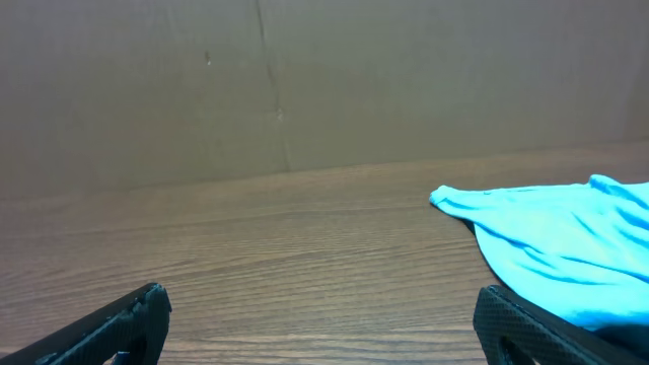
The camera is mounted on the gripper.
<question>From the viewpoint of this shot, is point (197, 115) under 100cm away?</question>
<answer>Yes</answer>
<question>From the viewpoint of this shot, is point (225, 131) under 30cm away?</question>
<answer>No</answer>
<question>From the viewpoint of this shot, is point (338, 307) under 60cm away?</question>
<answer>Yes</answer>
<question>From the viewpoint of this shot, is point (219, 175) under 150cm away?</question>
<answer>Yes</answer>
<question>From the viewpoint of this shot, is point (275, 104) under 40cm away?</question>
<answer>No</answer>
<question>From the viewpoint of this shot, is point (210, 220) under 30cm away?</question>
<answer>No</answer>
